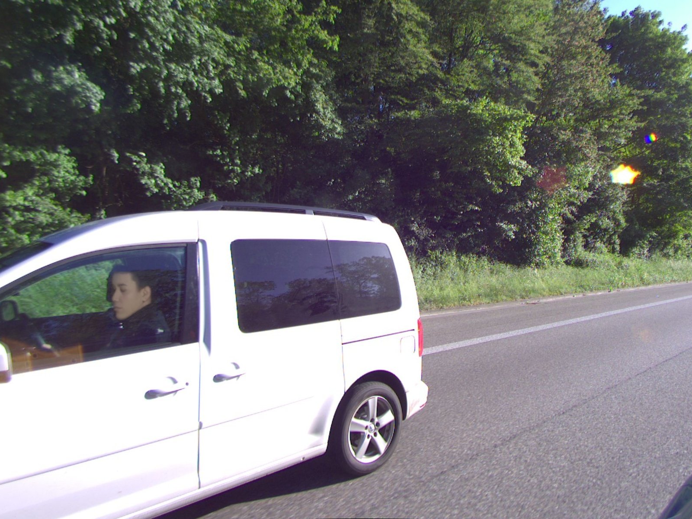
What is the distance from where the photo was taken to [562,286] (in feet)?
54.9

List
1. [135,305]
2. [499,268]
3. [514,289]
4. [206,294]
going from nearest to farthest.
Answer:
[135,305] → [206,294] → [514,289] → [499,268]

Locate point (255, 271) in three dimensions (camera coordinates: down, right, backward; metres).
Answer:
(0.07, -0.59, -2.81)

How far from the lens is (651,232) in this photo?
116 ft

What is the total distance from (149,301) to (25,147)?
929 centimetres

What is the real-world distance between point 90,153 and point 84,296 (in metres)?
8.37

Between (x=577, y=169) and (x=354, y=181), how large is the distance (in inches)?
465

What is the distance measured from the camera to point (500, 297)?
13874mm

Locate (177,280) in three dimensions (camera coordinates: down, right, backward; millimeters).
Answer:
(104, -890, -2322)

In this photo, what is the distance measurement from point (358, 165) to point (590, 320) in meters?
7.95

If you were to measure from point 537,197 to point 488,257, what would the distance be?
4.58m

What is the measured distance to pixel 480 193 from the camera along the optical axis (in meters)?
19.6

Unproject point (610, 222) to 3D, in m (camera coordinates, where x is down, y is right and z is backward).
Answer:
(-2.36, 17.29, -27.28)

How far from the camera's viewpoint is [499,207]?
64.1 feet

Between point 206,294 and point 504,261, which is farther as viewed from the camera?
point 504,261

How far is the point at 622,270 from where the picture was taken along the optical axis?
2229cm

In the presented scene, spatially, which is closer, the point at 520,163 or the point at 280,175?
the point at 280,175

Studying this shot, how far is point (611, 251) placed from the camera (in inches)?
1107

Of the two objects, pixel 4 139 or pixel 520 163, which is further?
pixel 520 163

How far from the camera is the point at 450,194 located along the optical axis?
21.0 m

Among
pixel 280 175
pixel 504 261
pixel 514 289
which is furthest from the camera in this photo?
pixel 504 261

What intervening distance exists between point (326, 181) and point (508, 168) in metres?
7.07

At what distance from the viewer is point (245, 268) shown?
101 inches
